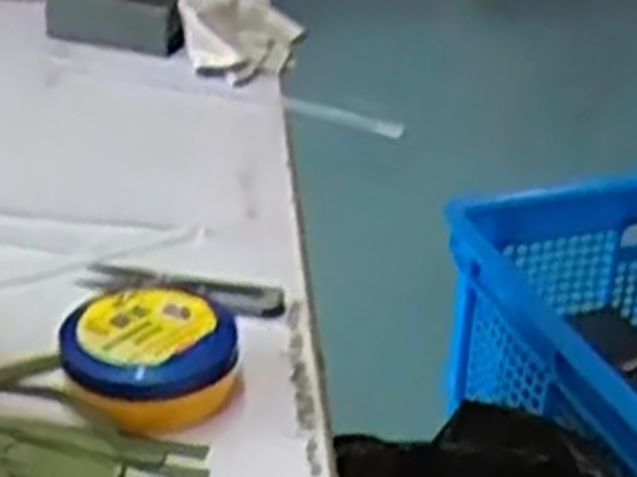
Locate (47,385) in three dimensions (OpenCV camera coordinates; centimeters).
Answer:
(-11.2, 6.1, 55.0)

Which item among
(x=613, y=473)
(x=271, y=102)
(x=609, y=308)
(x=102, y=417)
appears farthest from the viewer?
(x=609, y=308)

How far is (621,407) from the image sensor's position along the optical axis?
93.1 cm

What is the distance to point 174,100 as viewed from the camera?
0.851 metres

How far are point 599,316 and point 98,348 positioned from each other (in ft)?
2.884

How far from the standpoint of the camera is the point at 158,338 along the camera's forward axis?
544 mm

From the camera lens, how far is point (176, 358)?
53.5 cm

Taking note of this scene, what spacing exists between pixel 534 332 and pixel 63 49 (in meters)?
0.437

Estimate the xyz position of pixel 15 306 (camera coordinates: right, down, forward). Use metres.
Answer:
(-0.148, 0.034, 0.656)

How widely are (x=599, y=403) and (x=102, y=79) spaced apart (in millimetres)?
438

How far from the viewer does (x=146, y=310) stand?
22.00 inches

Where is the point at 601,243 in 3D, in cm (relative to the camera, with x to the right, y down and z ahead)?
(28.6, 0.5, 127.6)

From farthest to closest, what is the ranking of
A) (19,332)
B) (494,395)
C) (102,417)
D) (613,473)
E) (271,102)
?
(494,395), (613,473), (271,102), (19,332), (102,417)

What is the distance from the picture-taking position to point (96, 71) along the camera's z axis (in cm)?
86.8

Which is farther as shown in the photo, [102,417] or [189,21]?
[189,21]

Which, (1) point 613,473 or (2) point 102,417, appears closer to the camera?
(2) point 102,417

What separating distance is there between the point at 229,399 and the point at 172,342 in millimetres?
40

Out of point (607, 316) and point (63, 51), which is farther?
point (607, 316)

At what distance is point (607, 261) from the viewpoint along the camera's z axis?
129.0 cm

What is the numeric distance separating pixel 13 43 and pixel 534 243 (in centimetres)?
56.3

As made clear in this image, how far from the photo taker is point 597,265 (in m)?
1.289

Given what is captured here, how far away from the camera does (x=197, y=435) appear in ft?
1.781

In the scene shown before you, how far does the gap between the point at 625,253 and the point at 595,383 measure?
360 mm
